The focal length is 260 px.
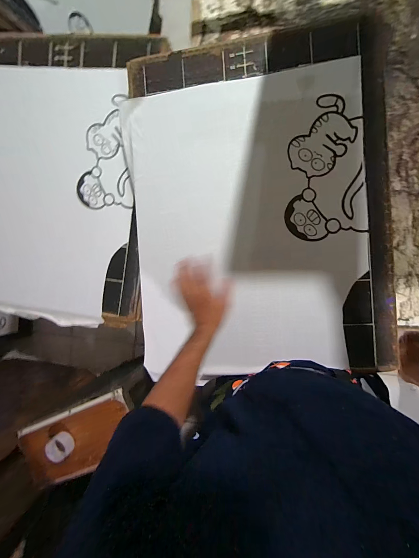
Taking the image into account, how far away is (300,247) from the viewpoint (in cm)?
62.2

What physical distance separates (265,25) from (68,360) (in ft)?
5.84

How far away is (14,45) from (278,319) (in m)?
1.12

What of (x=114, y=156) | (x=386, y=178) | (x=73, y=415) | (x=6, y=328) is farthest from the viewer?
(x=6, y=328)

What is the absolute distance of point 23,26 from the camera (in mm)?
885

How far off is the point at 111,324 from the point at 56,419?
49.7 cm

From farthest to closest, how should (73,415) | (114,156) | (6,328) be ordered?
(6,328)
(73,415)
(114,156)

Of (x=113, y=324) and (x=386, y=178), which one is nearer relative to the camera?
(x=386, y=178)

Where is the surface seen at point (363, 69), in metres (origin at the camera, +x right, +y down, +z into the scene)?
(0.341, -0.462, 0.581)

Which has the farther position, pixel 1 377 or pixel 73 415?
pixel 1 377

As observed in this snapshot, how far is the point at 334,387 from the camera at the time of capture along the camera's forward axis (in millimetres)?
422

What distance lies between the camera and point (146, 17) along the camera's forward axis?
1333mm

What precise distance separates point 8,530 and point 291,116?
1.59 m

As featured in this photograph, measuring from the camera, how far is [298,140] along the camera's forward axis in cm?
60.7

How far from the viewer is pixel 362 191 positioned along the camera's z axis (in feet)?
1.93

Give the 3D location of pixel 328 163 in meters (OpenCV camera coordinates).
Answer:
(0.271, -0.264, 0.598)

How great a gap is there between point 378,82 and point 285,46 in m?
0.23

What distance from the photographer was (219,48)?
63.3 centimetres

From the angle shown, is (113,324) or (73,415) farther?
(73,415)

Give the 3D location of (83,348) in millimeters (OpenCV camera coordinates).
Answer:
(-749, 412, 1559)

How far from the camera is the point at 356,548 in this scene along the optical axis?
1.156 ft

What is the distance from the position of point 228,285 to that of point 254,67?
52.0 centimetres

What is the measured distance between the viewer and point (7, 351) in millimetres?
1745
